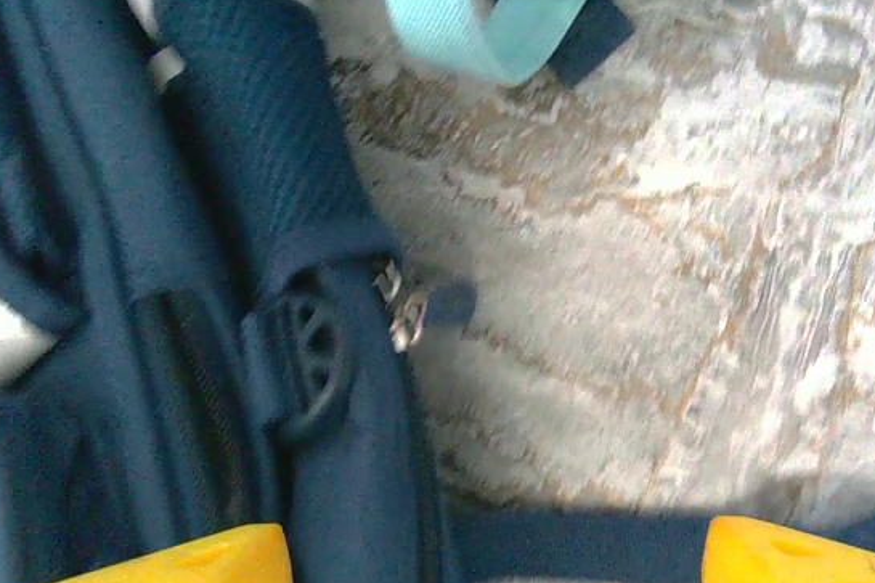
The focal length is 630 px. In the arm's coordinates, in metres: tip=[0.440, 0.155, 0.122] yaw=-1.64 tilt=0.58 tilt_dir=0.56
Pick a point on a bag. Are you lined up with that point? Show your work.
Bag: pixel (187, 230)
Going straight down, the gripper lands at: (616, 437)
Error right in the picture ≈ -0.090 m
Error up in the picture ≈ 0.057 m
Picture right, in the arm's axes = (cos(yaw), sin(yaw)) = (cos(-1.64), sin(-1.64)) = (-0.069, -0.998)
Picture up, in the arm's axes = (-sin(yaw), cos(yaw)) = (0.998, -0.069)
Move = error right · picture right + error up · picture up = -0.090 · (-0.069, -0.998) + 0.057 · (0.998, -0.069) = (0.063, 0.086) m
Target = tip + move = (0.440, 0.155) + (0.063, 0.086) = (0.503, 0.241) m
Distance to move = √(0.063² + 0.086²) = 0.107 m
Lined up (within 0.02 m)? 0.107 ≥ 0.02, so no
